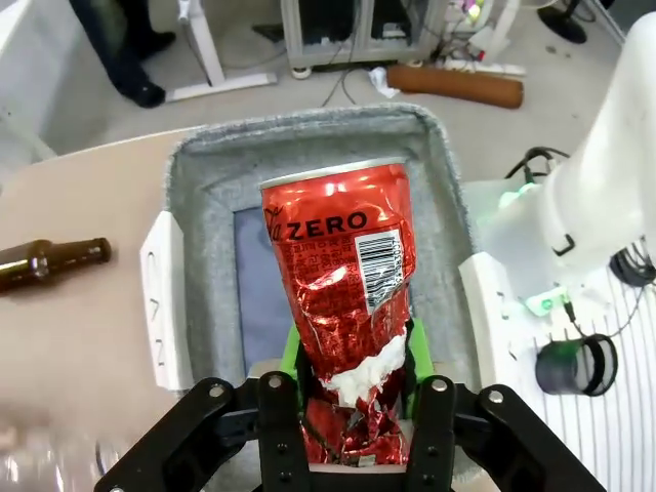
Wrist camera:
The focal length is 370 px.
The Euclidean distance from the CAN basket at column 309, row 127 to the crushed red Zero can at column 343, row 267 measures 0.7ft.
The CAN basket at column 309, row 127 has a depth from the camera of 0.9ft.
Given the spot at pixel column 503, row 50 and the crushed red Zero can at column 343, row 267, the farther one from the lens is the spot at pixel column 503, row 50.
Of the spot at pixel column 24, row 370 and the spot at pixel column 451, row 91, the one farther from the camera is the spot at pixel column 451, row 91.
The spot at pixel column 282, row 103 appears at a camera distance of 4.6ft.
Out of the spot at pixel column 369, row 206 and the spot at pixel column 568, row 140, the one further from the camera is the spot at pixel column 568, row 140.
The camera sees the spot at pixel column 551, row 100 at a depth of 4.7ft.
